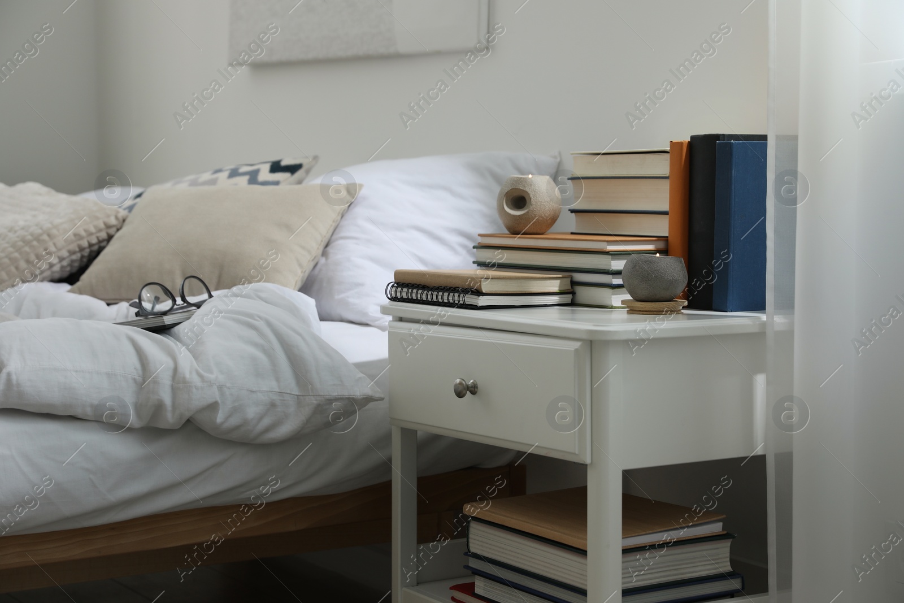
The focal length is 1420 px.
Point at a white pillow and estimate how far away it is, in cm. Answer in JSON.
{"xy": [409, 224], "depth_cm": 219.1}
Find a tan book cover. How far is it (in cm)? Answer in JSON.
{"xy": [573, 515], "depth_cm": 171.0}
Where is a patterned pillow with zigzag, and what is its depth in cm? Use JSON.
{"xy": [243, 176], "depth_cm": 247.8}
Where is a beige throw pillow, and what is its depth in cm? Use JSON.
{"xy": [216, 239], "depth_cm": 217.0}
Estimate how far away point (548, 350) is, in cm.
158.8
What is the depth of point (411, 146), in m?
2.538
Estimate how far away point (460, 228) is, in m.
2.209
